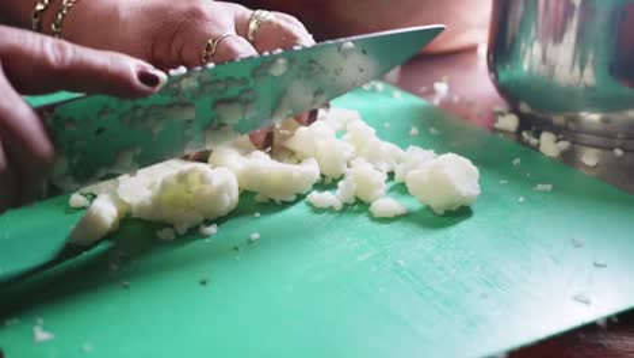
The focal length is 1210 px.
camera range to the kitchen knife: 54.4 cm
